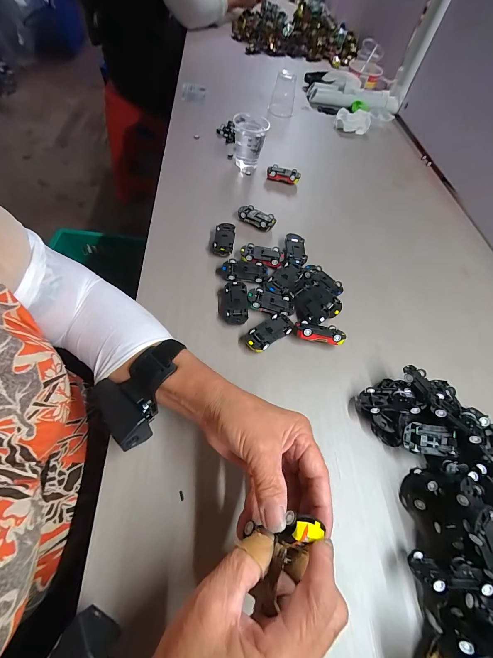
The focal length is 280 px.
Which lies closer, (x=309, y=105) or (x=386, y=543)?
(x=386, y=543)

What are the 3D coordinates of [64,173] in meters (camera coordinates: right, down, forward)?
(-1.009, -0.858, 1.571)

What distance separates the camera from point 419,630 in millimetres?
240

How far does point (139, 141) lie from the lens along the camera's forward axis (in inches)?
49.81

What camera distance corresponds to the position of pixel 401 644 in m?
0.236

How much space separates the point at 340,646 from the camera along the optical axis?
0.231 m

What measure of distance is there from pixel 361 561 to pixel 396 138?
0.839 metres

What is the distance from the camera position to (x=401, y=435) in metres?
0.300

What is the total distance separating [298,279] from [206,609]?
0.349 metres

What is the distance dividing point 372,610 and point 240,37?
51.74 inches

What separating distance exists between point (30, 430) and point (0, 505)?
4.9 centimetres

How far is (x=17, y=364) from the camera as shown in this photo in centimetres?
21.8

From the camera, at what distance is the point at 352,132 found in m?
0.695

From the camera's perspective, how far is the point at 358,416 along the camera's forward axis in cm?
33.1

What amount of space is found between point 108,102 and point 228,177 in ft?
3.491

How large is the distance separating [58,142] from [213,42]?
1289 mm

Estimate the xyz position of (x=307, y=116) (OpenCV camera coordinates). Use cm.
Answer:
(15.3, -53.3, 71.1)

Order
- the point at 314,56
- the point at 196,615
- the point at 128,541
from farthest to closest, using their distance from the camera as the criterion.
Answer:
the point at 314,56
the point at 128,541
the point at 196,615

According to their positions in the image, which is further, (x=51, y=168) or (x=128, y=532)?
(x=51, y=168)

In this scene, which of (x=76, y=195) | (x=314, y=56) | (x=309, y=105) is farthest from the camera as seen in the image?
(x=76, y=195)

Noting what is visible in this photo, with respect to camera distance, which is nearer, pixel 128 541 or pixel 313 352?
pixel 128 541

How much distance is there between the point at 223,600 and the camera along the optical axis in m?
0.163

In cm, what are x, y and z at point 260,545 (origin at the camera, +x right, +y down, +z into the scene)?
(0.9, 14.4, 18.9)
